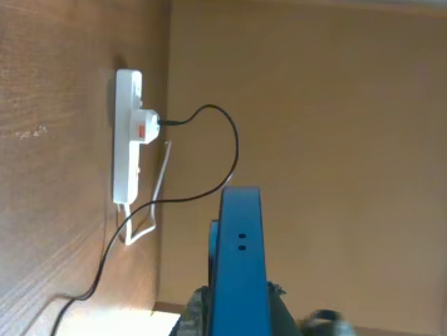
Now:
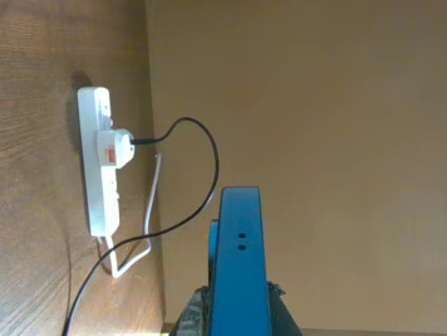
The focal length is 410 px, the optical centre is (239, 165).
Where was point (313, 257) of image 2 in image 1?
[302, 251]
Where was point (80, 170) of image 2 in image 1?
[112, 142]
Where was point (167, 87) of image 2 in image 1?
[183, 79]
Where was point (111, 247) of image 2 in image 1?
[128, 215]
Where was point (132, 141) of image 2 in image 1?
[158, 121]
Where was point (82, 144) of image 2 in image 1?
[115, 119]
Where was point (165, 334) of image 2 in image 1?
[156, 311]
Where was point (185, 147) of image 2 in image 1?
[194, 137]
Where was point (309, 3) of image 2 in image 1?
[322, 16]
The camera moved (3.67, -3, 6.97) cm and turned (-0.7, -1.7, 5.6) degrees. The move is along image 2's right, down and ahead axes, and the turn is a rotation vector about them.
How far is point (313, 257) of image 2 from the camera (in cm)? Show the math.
In image 1: (302, 251)
Lens distortion: small
Corrected for the turn = (302, 251) rotated by (0.7, 1.7, -5.6) degrees = (322, 239)
Shift in y = 239 − 257 = -18 px
Pixels from centre = 239 − 165 = 74 px
Depth = (focal length × move down − pixels from centre × move ahead) / shift = (410 × (-3) − 74 × 6.97) / (-18) = (-1230 − 515.78) / (-18) = -1745.78 / (-18) = 97.0 cm
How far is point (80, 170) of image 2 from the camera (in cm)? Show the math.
In image 1: (112, 142)
Lens distortion: small
Corrected for the turn = (112, 142) rotated by (0.7, 1.7, -5.6) degrees = (123, 149)
Shift in x = 123 − 80 = 43 px
Pixels from centre = 123 − 239 = -116 px
Depth = (focal length × move right − pixels from centre × move ahead) / shift = (410 × 3.67 − (-116) × 6.97) / 43 = (1504.7 − (-808.52)) / 43 = 2313.22 / 43 = 53.8 cm
